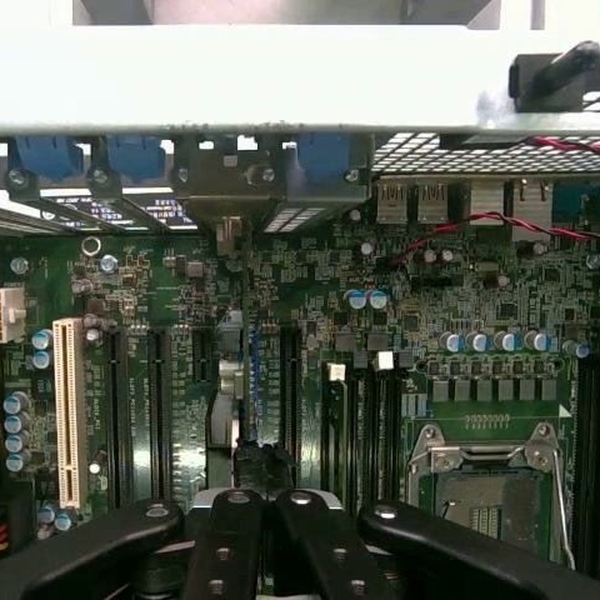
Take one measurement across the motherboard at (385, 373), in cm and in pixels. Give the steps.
Physical size ≈ 28.2 cm
Endpoints: (5, 373), (598, 373)
Apparent size = 598 − 5 = 593 px
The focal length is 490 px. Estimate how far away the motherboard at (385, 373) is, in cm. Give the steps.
Distance from the camera = focal length × physical size / apparent size = 490 × 28.2 / 593 = 23.3 cm
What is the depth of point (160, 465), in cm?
23.5
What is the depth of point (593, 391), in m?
0.234
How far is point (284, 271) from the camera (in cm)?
23.0
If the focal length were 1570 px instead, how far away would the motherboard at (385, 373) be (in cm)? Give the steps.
Distance from the camera = focal length × physical size / apparent size = 1570 × 28.2 / 593 = 74.7 cm
